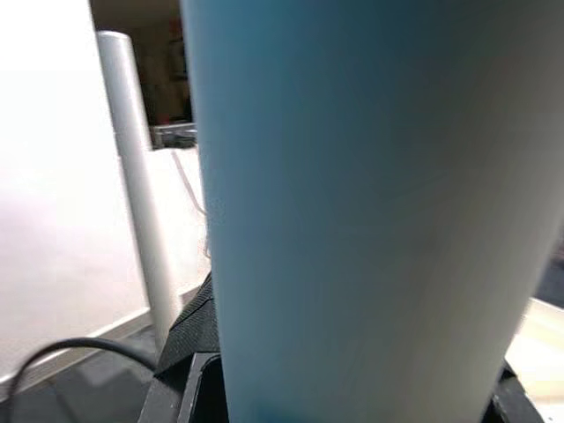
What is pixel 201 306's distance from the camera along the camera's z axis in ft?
0.251

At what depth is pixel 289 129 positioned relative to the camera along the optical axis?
40 mm

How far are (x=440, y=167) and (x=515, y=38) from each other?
0.049 ft

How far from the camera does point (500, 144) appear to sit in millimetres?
40

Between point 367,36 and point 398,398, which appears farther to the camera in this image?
point 398,398

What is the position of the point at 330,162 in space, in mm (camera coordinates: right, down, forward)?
(5, -5, 41)

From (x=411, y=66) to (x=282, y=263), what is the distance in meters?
0.028

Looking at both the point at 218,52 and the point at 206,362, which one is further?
the point at 206,362

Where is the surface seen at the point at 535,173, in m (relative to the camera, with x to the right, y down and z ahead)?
(0.030, -0.004, 0.042)

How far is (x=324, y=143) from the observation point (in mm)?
40

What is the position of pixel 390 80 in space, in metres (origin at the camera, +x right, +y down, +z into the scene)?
(0.011, -0.013, 0.037)

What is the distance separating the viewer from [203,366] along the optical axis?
6.4 cm

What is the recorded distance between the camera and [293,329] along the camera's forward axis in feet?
0.169

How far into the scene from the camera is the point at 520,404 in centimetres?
6.2

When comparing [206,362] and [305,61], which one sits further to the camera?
[206,362]

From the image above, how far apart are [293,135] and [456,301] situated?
0.104ft

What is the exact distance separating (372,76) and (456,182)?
1.6cm

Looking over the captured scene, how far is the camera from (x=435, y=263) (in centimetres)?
4.5

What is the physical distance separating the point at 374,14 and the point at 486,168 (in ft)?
0.069

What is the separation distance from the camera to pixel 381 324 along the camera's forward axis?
0.049 metres
